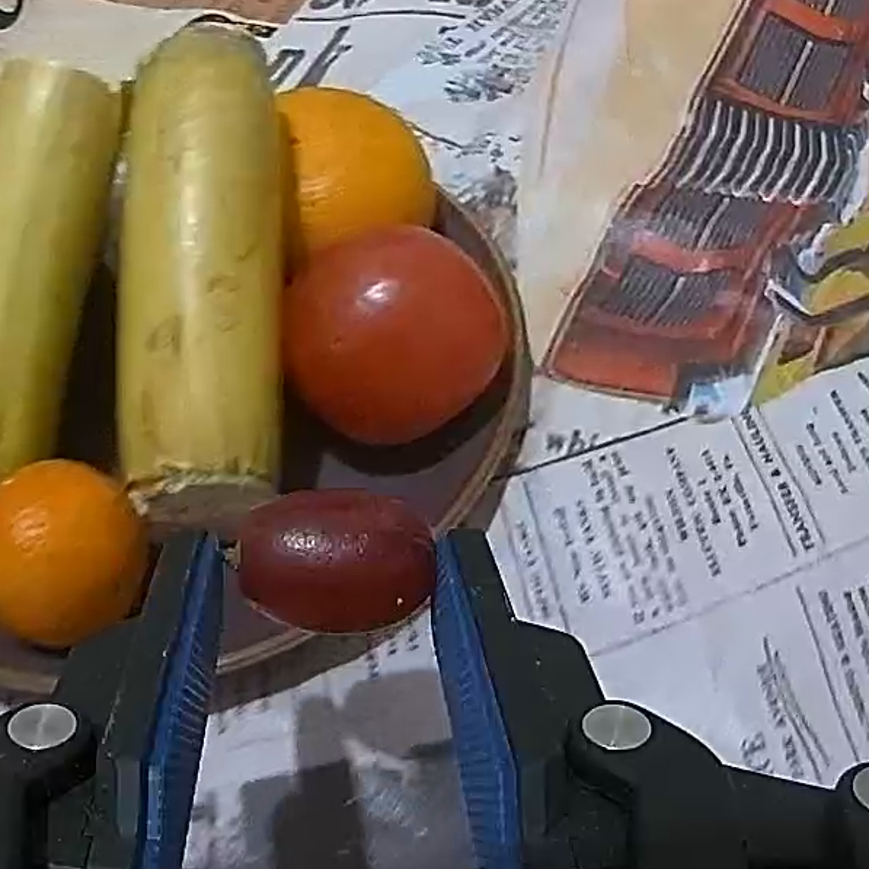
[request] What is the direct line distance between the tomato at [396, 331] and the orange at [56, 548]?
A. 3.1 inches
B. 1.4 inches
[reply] A. 3.1 inches
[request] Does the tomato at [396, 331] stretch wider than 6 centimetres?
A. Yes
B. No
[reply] B. No
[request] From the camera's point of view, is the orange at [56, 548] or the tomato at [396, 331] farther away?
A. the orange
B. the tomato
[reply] B. the tomato
